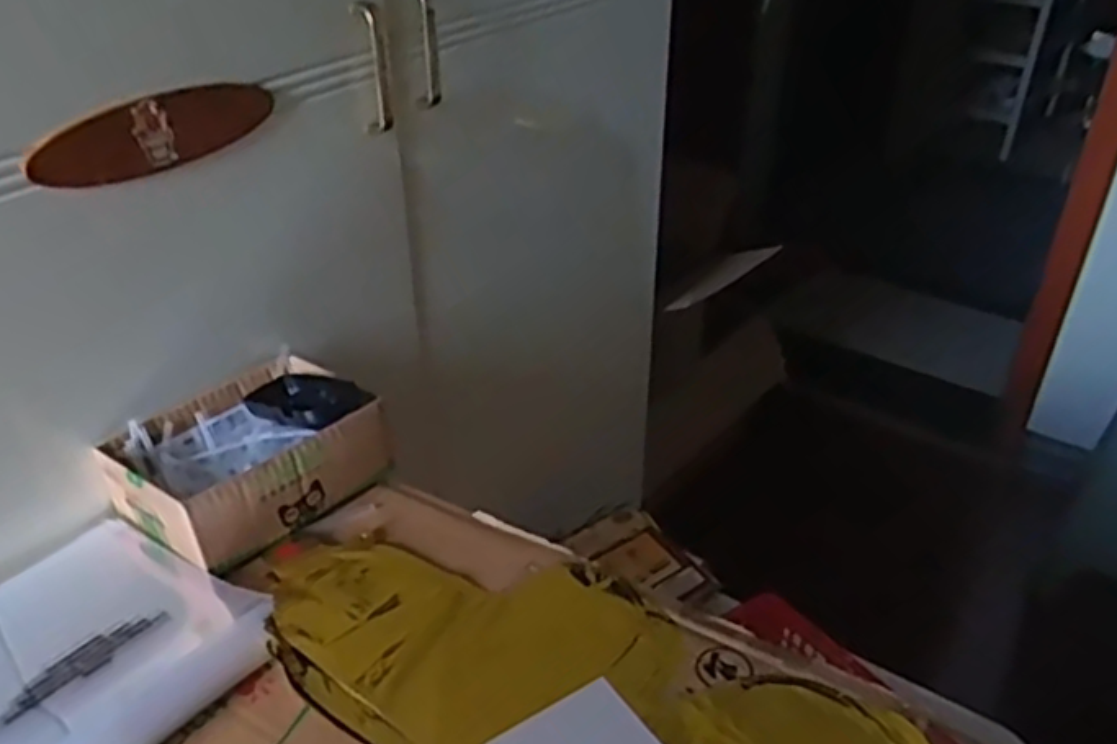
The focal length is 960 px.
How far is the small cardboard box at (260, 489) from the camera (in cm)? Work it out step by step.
Edges: (115, 514), (374, 394)
Physical size ≈ 22.3 cm
Apparent size = √((374 − 115)² + (514 − 394)²) = 285 px
Depth = focal length × physical size ÷ apparent size = 960 × 22.3 ÷ 285 = 75.1 cm
